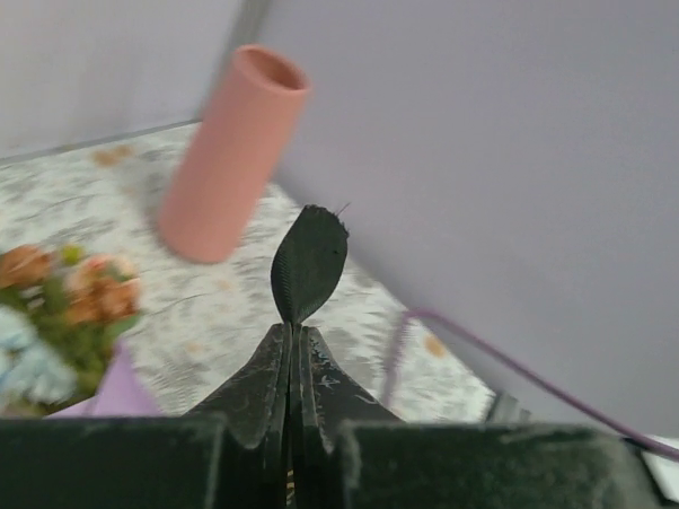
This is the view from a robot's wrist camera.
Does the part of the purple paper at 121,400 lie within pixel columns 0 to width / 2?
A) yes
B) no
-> A) yes
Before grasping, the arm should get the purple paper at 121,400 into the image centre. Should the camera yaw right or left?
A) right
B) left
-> B) left
